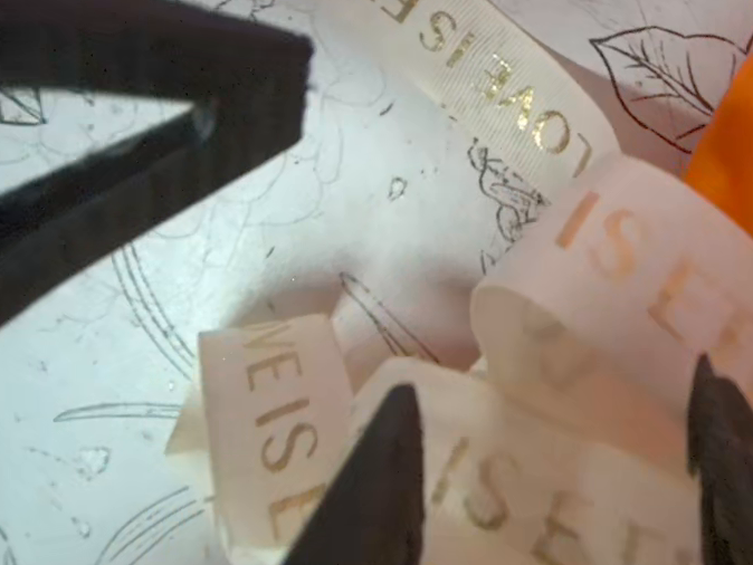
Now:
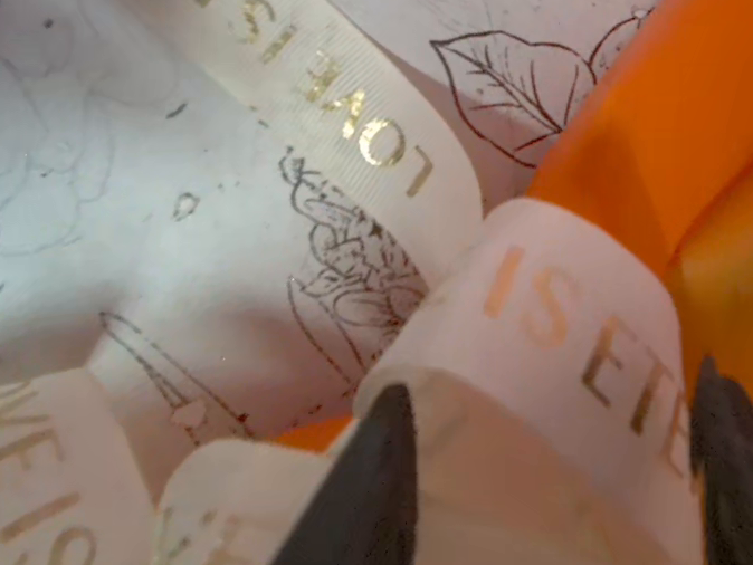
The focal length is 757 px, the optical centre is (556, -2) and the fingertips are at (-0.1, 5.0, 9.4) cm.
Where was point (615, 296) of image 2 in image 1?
[691, 242]
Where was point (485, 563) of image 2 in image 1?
[592, 474]
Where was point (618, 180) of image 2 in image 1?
[742, 150]
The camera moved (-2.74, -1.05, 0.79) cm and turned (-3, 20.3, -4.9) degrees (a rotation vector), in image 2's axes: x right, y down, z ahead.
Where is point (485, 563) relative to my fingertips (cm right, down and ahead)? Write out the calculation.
Match in image 1: (592, 474)
Lens distortion: small
With the camera's turn undone = (592, 474) rotated by (3, -20.3, 4.9) degrees = (278, 435)
Shift in x = 278 − 485 = -207 px
Pixels from centre = 278 − 556 = -278 px
Depth = (focal length × move right − pixels from centre × move ahead) ÷ shift = (757 × (-2.74) − (-278) × 0.79) ÷ (-207) = (-2074.18 − (-219.62)) ÷ (-207) = -1854.56 ÷ (-207) = 9.0 cm
Right of the camera ≈ -0.8 cm
Down from the camera ≈ 6.3 cm
From the fingertips = (right, down, depth) − fingertips = (-0.8, 6.3, 9.0) − (-0.1, 5.0, 9.4) = (-0.7, 1.3, -0.4) cm
Is that point where the fingertips would close? yes
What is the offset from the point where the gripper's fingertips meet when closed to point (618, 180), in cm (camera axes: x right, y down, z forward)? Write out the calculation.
Match in image 1: (742, 150)
Lens distortion: small
With the camera's turn undone = (742, 150) rotated by (3, -20.3, 4.9) degrees = (458, 110)
Shift in x = 458 − 618 = -160 px
Pixels from centre = 458 − 556 = -98 px
Depth = (focal length × move right − pixels from centre × move ahead) ÷ shift = (757 × (-2.74) − (-98) × 0.79) ÷ (-160) = (-2074.18 − (-77.42)) ÷ (-160) = -1996.76 ÷ (-160) = 12.5 cm
Right of the camera ≈ 1.0 cm
Down from the camera ≈ 2.8 cm
From the fingertips = (right, down, depth) − fingertips = (1.0, 2.8, 12.5) − (-0.1, 5.0, 9.4) = (1.1, -2.2, 3.1) cm
Is that point where the fingertips would close? no
